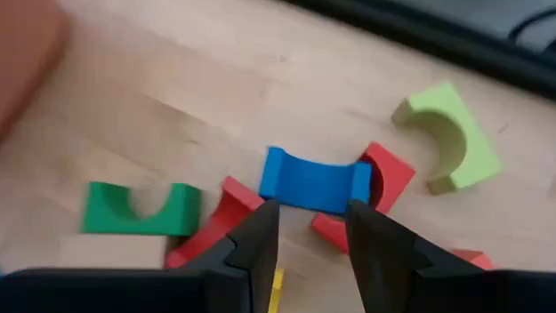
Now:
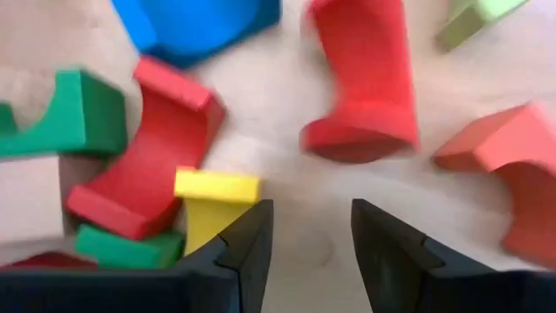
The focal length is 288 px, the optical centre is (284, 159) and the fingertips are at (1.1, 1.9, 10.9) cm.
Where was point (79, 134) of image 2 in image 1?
[176, 225]
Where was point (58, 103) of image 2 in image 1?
[169, 204]
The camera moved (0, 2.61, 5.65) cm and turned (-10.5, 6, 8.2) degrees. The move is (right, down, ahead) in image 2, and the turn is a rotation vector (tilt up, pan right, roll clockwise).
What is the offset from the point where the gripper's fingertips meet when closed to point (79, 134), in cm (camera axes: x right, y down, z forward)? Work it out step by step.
In image 1: (176, 225)
Lens distortion: small
Corrected for the turn = (176, 225) rotated by (10.5, -6, -8.2) degrees = (151, 190)
Shift in x = 151 - 79 = 72 px
Pixels from centre = 151 - 284 = -133 px
Depth = (focal length × move right - pixels from centre × move ahead) / shift = (288 × 0 - (-133) × 5.65) / 72 = (0 - (-751.45)) / 72 = 751.45 / 72 = 10.4 cm
Right of the camera = (x - centre x) × depth / focal length = (79 - 284) × 10.4 / 288 = -7.4 cm
Down from the camera = (y - centre y) × depth / focal length = (134 - 159) × 10.4 / 288 = -0.9 cm
From the fingertips = (right, down, depth) - fingertips = (-7.4, -0.9, 10.4) - (1.1, 1.9, 10.9) = (-8.5, -2.8, -0.5) cm
Between the fingers? no
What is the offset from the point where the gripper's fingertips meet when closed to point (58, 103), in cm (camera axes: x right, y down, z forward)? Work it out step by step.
In image 1: (169, 204)
Lens distortion: small
Corrected for the turn = (169, 204) rotated by (10.5, -6, -8.2) degrees = (139, 170)
Shift in x = 139 - 58 = 81 px
Pixels from centre = 139 - 284 = -145 px
Depth = (focal length × move right - pixels from centre × move ahead) / shift = (288 × 0 - (-145) × 5.65) / 81 = (0 - (-819.25)) / 81 = 819.25 / 81 = 10.1 cm
Right of the camera ≈ -8.1 cm
Down from the camera ≈ -2.0 cm
From the fingertips = (right, down, depth) - fingertips = (-8.1, -2.0, 10.1) - (1.1, 1.9, 10.9) = (-9.2, -3.9, -0.8) cm
Between the fingers? no
